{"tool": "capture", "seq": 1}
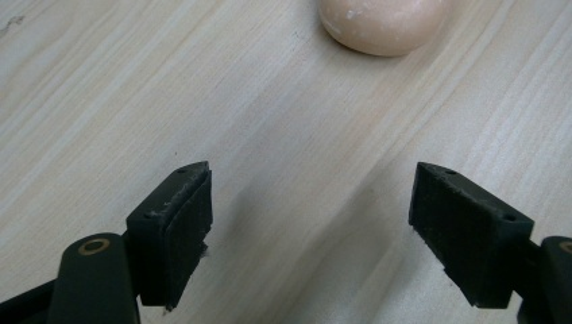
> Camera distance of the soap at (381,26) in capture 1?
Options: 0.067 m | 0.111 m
0.111 m
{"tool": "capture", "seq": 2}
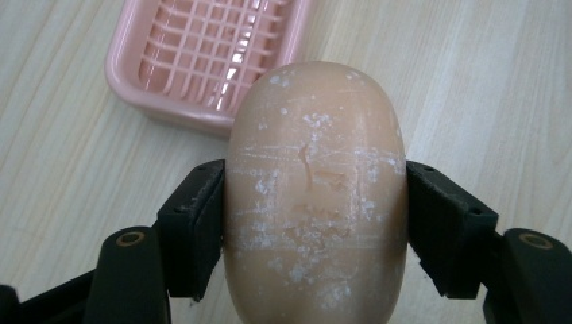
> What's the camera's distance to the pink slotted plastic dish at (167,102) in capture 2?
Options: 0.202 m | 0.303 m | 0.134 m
0.134 m
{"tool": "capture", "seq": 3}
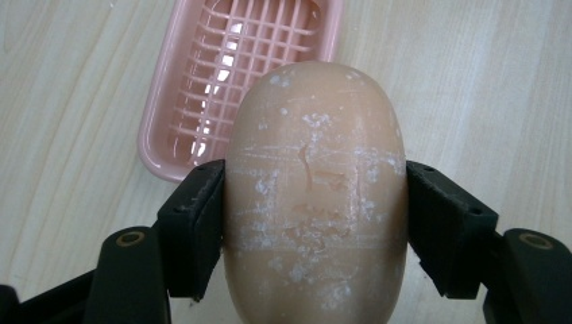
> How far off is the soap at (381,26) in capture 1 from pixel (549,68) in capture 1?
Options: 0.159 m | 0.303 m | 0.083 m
0.083 m
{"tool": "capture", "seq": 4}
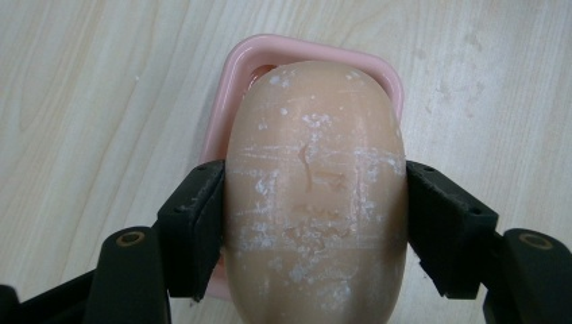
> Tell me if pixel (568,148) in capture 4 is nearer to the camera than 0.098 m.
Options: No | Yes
No
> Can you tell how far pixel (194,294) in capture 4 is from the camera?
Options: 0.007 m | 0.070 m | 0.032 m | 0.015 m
0.070 m
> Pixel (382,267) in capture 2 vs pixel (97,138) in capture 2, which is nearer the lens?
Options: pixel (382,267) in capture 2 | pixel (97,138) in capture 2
pixel (382,267) in capture 2
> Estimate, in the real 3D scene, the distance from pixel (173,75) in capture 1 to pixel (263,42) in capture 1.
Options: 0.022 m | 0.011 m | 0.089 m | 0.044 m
0.044 m
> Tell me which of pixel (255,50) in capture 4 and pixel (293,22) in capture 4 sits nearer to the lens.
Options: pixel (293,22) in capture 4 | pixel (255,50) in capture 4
pixel (255,50) in capture 4
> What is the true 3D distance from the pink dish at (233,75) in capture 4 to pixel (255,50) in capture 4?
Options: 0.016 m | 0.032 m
0.016 m
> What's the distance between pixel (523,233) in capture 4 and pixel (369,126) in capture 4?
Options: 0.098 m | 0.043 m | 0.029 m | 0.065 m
0.043 m
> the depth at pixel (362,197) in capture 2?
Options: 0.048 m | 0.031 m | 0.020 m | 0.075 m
0.075 m
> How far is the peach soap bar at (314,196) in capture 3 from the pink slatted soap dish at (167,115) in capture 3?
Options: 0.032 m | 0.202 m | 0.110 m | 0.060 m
0.110 m
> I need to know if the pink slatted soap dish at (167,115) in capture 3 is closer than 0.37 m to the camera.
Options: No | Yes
Yes
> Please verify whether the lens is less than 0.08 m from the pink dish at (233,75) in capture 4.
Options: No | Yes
No
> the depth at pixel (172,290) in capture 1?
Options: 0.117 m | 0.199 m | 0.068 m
0.068 m
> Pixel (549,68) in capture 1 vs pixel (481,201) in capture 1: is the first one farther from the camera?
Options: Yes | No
Yes
